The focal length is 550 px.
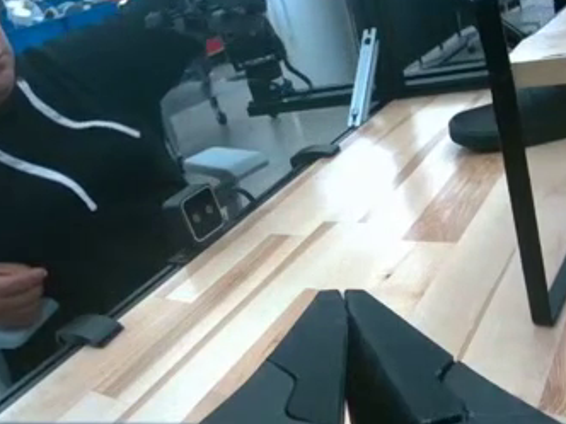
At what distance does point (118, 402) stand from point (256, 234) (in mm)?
217

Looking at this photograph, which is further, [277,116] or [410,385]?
[277,116]

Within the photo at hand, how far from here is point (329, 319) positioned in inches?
3.54

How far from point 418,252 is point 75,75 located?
418 millimetres

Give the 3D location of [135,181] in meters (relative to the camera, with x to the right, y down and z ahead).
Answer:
(-0.154, -0.032, 0.582)

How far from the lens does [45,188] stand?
1.780 ft

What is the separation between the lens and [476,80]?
29.77 inches

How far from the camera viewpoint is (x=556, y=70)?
227 mm

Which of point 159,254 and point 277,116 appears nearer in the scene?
point 159,254

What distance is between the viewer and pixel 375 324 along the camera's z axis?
87mm

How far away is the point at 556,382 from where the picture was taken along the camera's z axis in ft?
0.858

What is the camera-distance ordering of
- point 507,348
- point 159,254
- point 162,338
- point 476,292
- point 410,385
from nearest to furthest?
point 410,385 < point 507,348 < point 476,292 < point 162,338 < point 159,254

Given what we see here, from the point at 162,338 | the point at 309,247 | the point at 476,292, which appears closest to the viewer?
the point at 476,292

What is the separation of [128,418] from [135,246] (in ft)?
0.804

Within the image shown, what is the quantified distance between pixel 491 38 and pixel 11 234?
46.0 centimetres

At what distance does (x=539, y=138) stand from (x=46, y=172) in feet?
1.577

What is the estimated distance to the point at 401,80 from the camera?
81.3 cm

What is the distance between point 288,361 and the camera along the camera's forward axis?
0.242ft

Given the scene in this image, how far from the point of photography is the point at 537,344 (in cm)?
28.8

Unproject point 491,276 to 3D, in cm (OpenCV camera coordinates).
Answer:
(13.5, 4.2, 35.5)

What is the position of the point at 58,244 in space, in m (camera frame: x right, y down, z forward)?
(-0.218, 0.031, 0.541)

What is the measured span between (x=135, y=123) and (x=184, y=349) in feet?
1.071
